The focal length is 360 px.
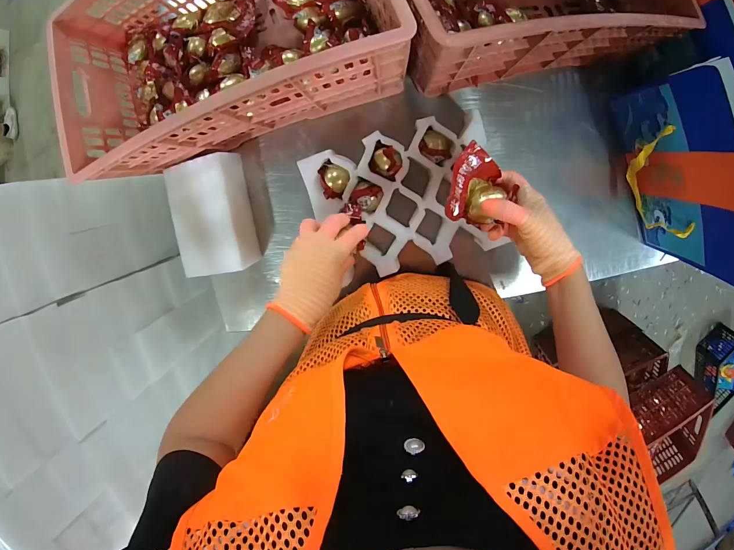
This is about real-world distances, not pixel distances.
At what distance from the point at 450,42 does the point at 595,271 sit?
0.498m

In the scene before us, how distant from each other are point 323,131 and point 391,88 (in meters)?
0.130

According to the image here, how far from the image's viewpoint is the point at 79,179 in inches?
13.02

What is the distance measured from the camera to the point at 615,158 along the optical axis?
508 mm

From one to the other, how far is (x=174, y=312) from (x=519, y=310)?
45.93 inches

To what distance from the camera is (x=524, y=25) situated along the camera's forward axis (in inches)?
10.13

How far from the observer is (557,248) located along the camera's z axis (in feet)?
1.215

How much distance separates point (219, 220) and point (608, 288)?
1.503 meters

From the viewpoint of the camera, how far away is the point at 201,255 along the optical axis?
1.722 feet

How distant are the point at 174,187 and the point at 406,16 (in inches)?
16.85

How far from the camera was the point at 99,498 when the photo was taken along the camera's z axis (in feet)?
1.239

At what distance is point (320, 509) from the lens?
0.177m

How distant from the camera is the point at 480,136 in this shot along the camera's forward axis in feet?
1.487

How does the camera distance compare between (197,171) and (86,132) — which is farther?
(197,171)

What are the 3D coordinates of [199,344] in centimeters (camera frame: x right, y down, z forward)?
(-41.4, 17.9, 81.3)

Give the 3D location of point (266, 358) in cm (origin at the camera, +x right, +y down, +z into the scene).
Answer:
(-11.3, 9.7, 38.9)

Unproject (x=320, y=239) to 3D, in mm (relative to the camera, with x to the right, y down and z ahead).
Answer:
(-54, -42, 418)

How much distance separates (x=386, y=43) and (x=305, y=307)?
11.58 inches

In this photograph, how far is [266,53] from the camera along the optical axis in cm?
45.5
